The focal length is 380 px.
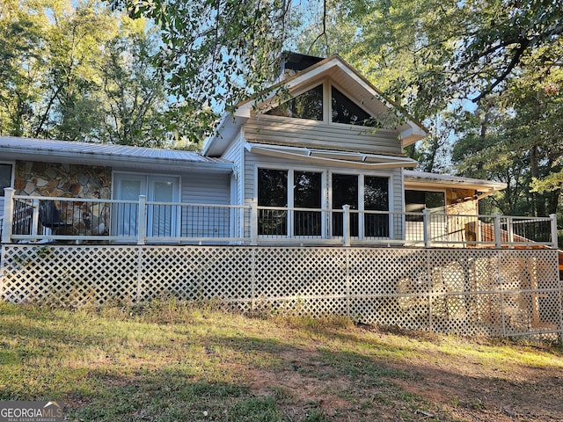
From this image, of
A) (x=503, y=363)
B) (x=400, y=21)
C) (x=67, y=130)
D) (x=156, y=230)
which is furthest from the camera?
(x=67, y=130)

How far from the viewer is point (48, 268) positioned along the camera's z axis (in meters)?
6.75

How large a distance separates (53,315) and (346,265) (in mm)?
5416

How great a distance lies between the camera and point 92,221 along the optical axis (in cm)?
968

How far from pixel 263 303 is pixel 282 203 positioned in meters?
2.79

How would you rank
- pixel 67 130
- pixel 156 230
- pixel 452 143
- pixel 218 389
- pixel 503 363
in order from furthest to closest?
pixel 452 143, pixel 67 130, pixel 156 230, pixel 503 363, pixel 218 389

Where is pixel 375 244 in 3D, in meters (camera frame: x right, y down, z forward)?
(2.23, 0.80, 9.12)

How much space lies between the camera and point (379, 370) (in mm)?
5152

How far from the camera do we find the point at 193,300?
23.6ft

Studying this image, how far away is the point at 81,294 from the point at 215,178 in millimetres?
5251

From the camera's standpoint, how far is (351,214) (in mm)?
9914

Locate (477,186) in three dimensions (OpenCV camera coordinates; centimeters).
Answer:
(704, -87, 1380)

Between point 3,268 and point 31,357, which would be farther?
point 3,268

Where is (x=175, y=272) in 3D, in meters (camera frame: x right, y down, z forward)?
(-2.00, 1.17, 7.25)

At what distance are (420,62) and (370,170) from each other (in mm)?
3255

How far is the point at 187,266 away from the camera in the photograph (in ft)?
24.1

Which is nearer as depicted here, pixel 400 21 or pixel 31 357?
pixel 31 357

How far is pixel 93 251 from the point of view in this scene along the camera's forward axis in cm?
688

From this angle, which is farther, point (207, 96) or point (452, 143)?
point (452, 143)

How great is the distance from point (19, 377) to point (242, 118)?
6.70m

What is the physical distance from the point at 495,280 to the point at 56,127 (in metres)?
21.7

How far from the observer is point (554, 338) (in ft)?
31.0

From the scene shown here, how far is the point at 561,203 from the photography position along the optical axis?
79.4 ft
